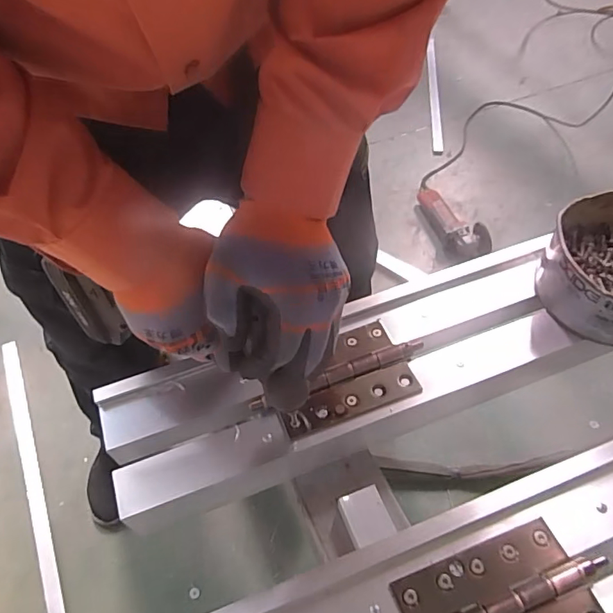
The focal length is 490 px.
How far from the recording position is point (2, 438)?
1.125 metres

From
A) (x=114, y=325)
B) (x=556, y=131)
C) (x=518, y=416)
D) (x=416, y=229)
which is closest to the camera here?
(x=114, y=325)

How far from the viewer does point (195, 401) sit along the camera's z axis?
0.514m

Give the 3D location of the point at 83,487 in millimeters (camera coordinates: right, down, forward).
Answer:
(-487, 398, 1028)

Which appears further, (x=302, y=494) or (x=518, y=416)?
(x=518, y=416)

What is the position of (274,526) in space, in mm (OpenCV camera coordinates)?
(-65, 454, 971)

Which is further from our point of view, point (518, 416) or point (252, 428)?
point (518, 416)

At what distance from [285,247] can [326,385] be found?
0.710 feet

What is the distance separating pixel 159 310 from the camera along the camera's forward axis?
0.360 meters

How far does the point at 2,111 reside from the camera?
269 millimetres

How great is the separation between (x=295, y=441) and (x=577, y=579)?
0.879ft

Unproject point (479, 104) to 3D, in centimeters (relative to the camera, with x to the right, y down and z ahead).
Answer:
(68.7, -79.6, 201.6)

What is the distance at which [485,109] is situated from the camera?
1.992m

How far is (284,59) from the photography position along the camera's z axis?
29.6cm

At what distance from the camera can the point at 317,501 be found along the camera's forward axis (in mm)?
510

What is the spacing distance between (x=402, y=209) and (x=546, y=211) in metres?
0.462

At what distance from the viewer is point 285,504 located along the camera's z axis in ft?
3.243

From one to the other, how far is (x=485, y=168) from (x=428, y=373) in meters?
1.443

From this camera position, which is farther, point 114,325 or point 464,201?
point 464,201

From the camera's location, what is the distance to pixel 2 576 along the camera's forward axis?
928 mm

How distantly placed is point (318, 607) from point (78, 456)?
867 mm

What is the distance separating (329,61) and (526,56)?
2386 millimetres

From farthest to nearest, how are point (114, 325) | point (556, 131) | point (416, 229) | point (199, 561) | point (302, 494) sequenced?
point (556, 131)
point (416, 229)
point (199, 561)
point (302, 494)
point (114, 325)
